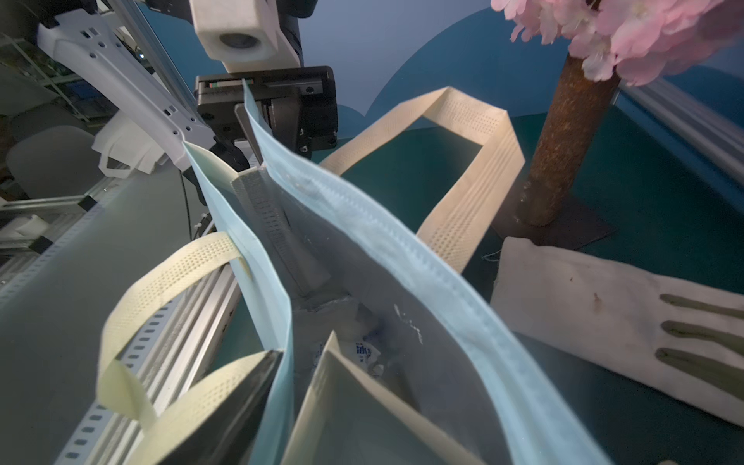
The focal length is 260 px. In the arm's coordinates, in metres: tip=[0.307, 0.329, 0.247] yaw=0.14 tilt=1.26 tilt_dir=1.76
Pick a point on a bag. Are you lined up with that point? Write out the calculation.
Bag: pixel (660, 328)
Going straight down, the gripper lands at: (404, 452)
Gap right in the picture ≈ 0.284 m
Gap up in the picture ≈ 0.094 m
Picture right, in the arm's axes = (cos(yaw), sin(yaw)) = (cos(0.14), sin(0.14)) = (0.990, 0.140)
Picture up, in the arm's axes = (-sin(yaw), cos(yaw)) = (-0.140, 0.990)
Move = gap right × picture right + gap up × picture up = 0.284 × (0.990, 0.140) + 0.094 × (-0.140, 0.990) = (0.268, 0.133) m
New position = tip + move = (0.307, 0.329) + (0.268, 0.133) = (0.575, 0.462) m
Length of the move = √(0.268² + 0.133²) = 0.299 m
Lined up (within 0.02 m)? 0.299 ≥ 0.02, so no
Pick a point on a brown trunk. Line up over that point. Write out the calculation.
Brown trunk: pixel (582, 99)
Going straight down, the gripper lands at: (404, 452)
Gap right in the picture ≈ 0.206 m
Gap up in the picture ≈ 0.237 m
Picture right, in the arm's axes = (cos(yaw), sin(yaw)) = (cos(0.14), sin(0.14)) = (0.990, 0.140)
Picture up, in the arm's axes = (-sin(yaw), cos(yaw)) = (-0.140, 0.990)
Move = gap right × picture right + gap up × picture up = 0.206 × (0.990, 0.140) + 0.237 × (-0.140, 0.990) = (0.171, 0.263) m
New position = tip + move = (0.307, 0.329) + (0.171, 0.263) = (0.478, 0.592) m
Length of the move = √(0.171² + 0.263²) = 0.314 m
Lined up before moving (within 0.02 m)? 0.314 ≥ 0.02, so no
